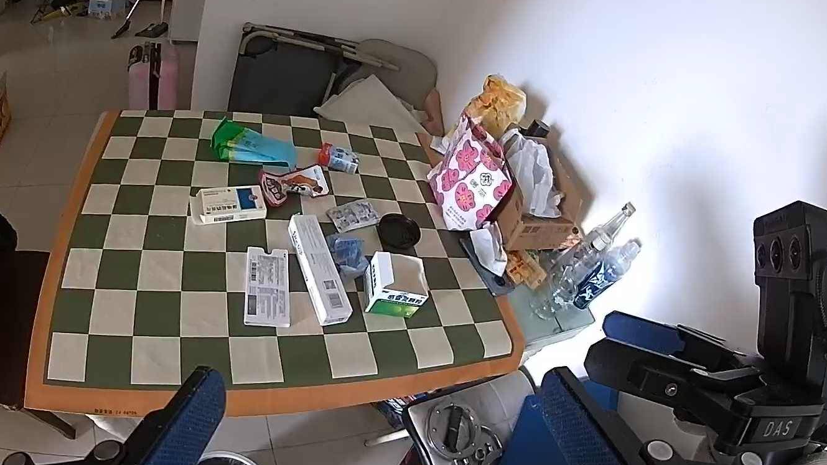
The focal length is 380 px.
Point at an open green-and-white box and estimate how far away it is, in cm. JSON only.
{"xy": [396, 283], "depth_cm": 60.5}
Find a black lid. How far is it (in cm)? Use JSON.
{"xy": [399, 231], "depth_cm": 77.8}
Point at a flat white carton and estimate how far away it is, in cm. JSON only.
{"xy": [266, 287], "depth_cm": 59.8}
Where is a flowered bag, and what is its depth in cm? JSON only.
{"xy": [471, 177], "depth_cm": 79.7}
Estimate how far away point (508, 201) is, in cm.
80.3
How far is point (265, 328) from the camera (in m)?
0.555
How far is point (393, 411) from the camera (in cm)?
119.9
